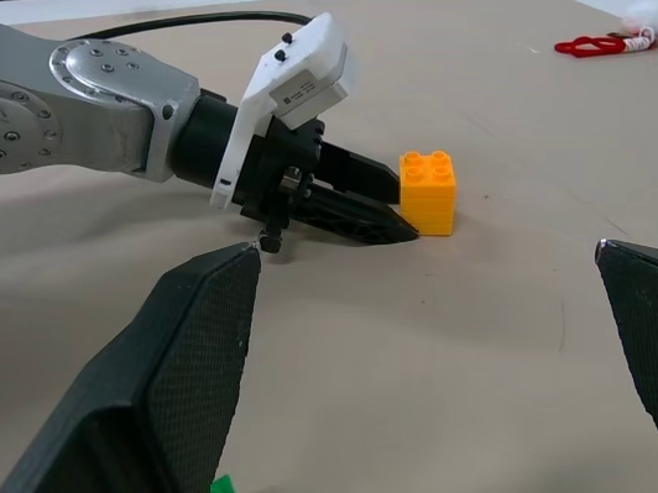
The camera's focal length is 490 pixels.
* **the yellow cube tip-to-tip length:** 0.050 m
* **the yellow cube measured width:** 0.032 m
